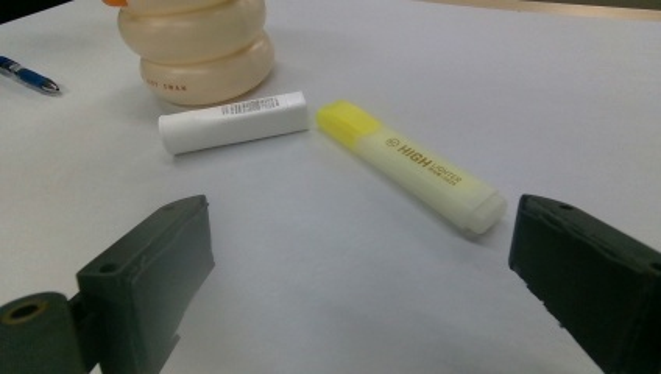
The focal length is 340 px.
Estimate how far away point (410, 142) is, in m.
0.18
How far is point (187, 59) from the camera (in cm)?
22.0
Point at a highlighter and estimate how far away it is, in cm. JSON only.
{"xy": [413, 165], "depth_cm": 16.8}
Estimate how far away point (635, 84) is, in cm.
22.4
